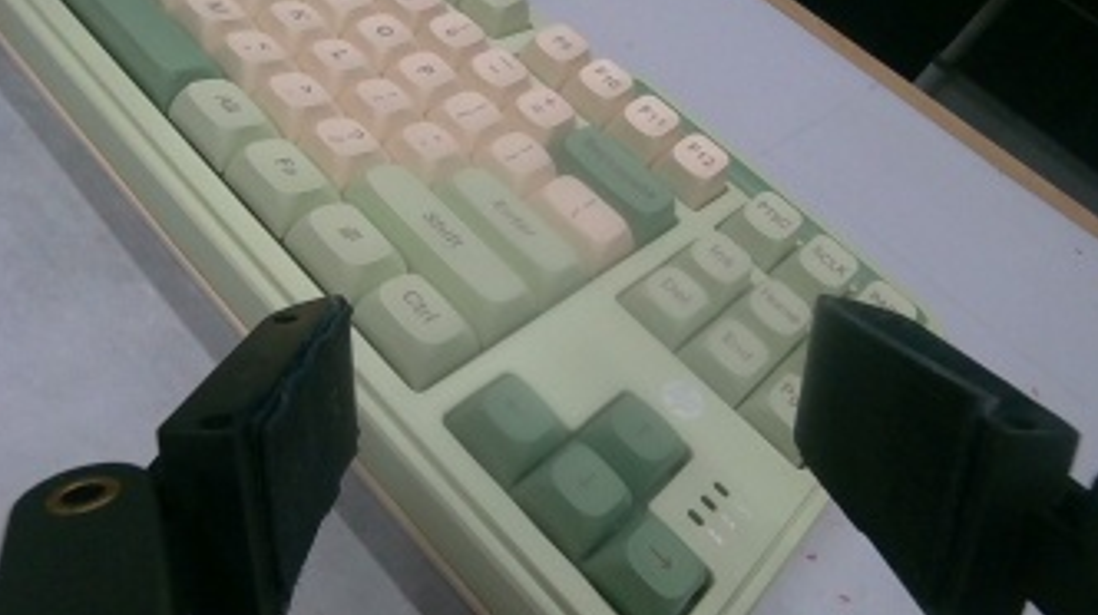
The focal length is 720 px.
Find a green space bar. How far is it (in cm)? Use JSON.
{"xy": [130, 24], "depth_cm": 17.4}
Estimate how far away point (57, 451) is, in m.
0.134
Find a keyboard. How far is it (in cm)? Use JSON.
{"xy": [378, 140], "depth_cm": 18.0}
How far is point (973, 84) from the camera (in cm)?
142.4
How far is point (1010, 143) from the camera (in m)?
1.425
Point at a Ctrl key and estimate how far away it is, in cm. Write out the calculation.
Position in the image: (411, 325)
Opposite edges: (379, 287), (451, 369)
Span in pixels = √((451 − 379)² + (369 − 287)²) = 109 px
Physical span ≈ 2.2 cm
Depth = focal length × physical span / span in pixels = 720 × 2.2 / 109 = 14.5 cm
